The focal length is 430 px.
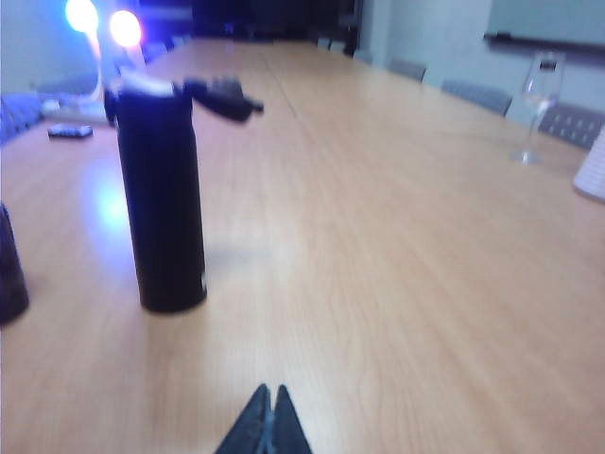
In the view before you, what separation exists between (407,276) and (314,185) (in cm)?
32.2

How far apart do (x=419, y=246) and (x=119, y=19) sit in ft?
3.272

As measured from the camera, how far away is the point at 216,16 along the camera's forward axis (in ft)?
18.886

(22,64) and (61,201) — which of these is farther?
(22,64)

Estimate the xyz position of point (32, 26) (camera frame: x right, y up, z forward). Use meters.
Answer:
(-2.546, 1.837, 3.967)

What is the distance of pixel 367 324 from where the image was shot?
0.412 m

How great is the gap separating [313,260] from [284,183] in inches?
11.37

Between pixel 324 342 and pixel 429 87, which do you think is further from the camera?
pixel 429 87

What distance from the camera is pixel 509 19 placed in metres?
3.103

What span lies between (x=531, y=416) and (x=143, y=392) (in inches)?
11.51

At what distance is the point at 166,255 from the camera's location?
0.393 meters

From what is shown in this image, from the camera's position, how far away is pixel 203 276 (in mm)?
434

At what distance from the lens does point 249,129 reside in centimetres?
116.4

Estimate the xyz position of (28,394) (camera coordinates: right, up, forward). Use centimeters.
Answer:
(-21.0, -12.8, 32.4)

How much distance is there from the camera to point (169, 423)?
1.003ft

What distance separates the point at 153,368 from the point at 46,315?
0.139 metres

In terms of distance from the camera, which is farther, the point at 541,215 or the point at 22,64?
the point at 22,64

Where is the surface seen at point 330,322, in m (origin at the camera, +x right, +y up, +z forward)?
(0.022, -0.093, 0.413)

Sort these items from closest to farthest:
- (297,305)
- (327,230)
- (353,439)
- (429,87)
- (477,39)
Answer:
(353,439) < (297,305) < (327,230) < (429,87) < (477,39)

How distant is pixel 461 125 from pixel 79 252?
1.121 meters

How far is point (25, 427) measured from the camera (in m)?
0.298

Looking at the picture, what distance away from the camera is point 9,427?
0.975 ft

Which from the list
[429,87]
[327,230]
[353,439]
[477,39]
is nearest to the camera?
[353,439]
